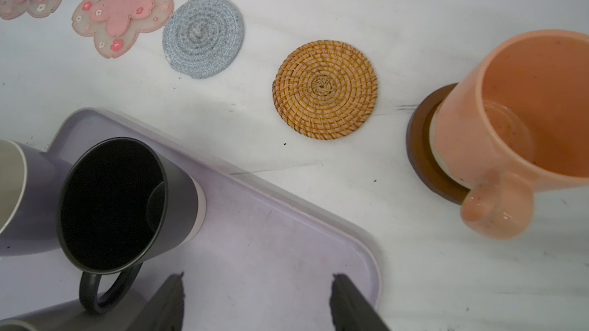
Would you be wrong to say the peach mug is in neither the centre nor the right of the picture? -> yes
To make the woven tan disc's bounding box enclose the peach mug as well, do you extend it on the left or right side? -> right
